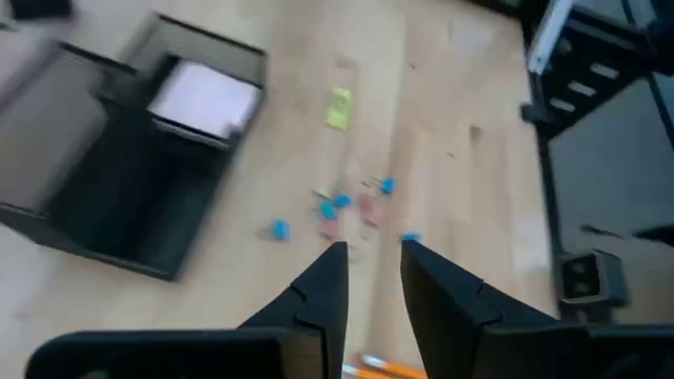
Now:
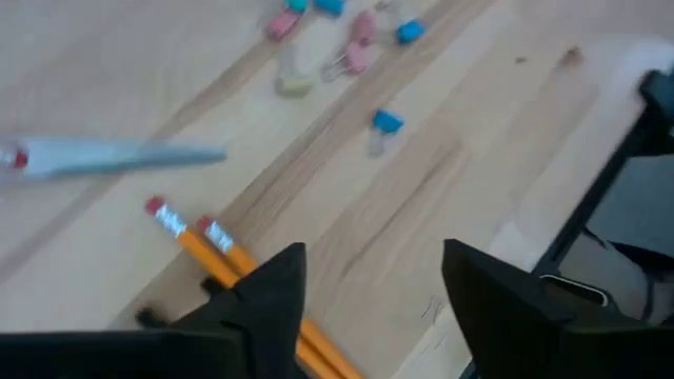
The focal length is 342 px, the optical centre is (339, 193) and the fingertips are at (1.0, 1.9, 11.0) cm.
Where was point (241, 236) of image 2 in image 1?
[384, 354]
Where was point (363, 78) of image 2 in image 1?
[383, 225]
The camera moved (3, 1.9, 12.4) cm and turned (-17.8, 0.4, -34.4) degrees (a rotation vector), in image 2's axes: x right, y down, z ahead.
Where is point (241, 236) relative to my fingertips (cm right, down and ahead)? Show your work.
Match in image 1: (384, 354)
Lens distortion: small
Corrected for the turn = (384, 354) rotated by (17.8, -0.4, 34.4) degrees = (317, 240)
Shift in x = 317 - 241 = 76 px
Pixels from centre = 317 - 339 = -22 px
Depth = (focal length * move right - pixels from centre * move ahead) / shift = (342 * 3 - (-22) * 12.4) / 76 = (1026 - (-272.8)) / 76 = 1298.8 / 76 = 17.1 cm
Right of the camera = (x - centre x) * depth / focal length = (241 - 339) * 17.1 / 342 = -4.9 cm
Down from the camera = (y - centre y) * depth / focal length = (236 - 193) * 17.1 / 342 = 2.2 cm
Offset = (right, down, depth) - fingertips = (-4.9, 2.2, 17.1) - (1.0, 1.9, 11.0) = (-5.9, 0.3, 6.1) cm
If I closed now, would that point be between the fingertips? no
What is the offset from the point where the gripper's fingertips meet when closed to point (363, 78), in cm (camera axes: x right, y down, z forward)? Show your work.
Match in image 1: (383, 225)
Lens distortion: small
Corrected for the turn = (383, 225) rotated by (17.8, -0.4, 34.4) degrees = (386, 143)
Shift in y = 143 - 78 = 65 px
Pixels from centre = 143 - 193 = -50 px
Depth = (focal length * move down - pixels from centre * move ahead) / shift = (342 * 1.9 - (-50) * 12.4) / 65 = (649.8 - (-620)) / 65 = 1269.8 / 65 = 19.5 cm
Right of the camera = (x - centre x) * depth / focal length = (363 - 339) * 19.5 / 342 = 1.4 cm
Down from the camera = (y - centre y) * depth / focal length = (78 - 193) * 19.5 / 342 = -6.6 cm
Offset = (right, down, depth) - fingertips = (1.4, -6.6, 19.5) - (1.0, 1.9, 11.0) = (0.4, -8.5, 8.5) cm
If I closed now, would that point be between the fingertips? no
